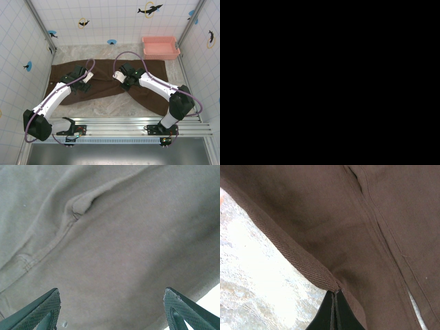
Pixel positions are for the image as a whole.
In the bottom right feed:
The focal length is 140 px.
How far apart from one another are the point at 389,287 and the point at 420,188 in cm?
17.4

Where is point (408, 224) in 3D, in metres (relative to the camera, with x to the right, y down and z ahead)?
(0.129, -0.039, 0.224)

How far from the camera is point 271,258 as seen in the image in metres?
0.199

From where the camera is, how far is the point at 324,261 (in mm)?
216

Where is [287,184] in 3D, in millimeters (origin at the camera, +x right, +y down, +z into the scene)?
(-65, -95, 200)

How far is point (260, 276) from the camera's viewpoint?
0.653 ft

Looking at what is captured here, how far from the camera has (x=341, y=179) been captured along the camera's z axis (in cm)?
21.1

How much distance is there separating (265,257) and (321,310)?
0.536ft

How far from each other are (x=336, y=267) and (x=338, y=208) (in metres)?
0.095

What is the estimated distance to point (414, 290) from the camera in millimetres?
228

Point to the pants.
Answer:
[306, 264]

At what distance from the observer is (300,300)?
204 millimetres

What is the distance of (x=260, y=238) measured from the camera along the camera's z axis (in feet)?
0.648

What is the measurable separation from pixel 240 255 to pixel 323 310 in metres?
0.185

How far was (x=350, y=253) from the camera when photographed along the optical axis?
0.724ft
